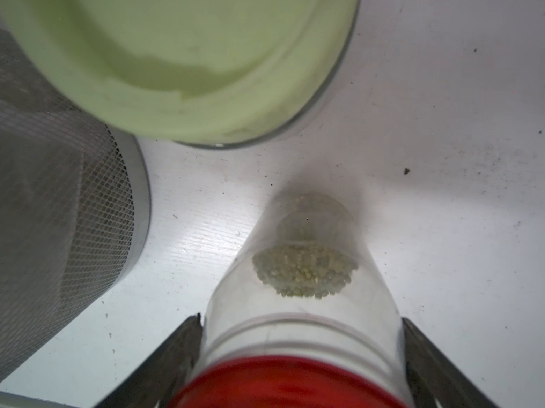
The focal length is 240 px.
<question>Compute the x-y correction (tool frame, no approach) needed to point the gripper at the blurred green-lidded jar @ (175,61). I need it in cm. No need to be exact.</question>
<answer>Left by 3 cm, then up by 9 cm</answer>
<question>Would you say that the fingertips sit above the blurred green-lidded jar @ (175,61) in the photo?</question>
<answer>No</answer>
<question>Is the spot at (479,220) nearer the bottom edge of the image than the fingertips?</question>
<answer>No</answer>
